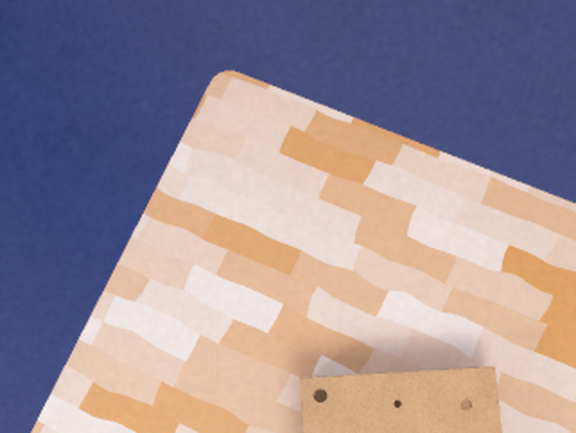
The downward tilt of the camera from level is 72 degrees.
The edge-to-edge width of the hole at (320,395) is 0.9 centimetres.
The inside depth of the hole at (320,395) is 0.8 centimetres.
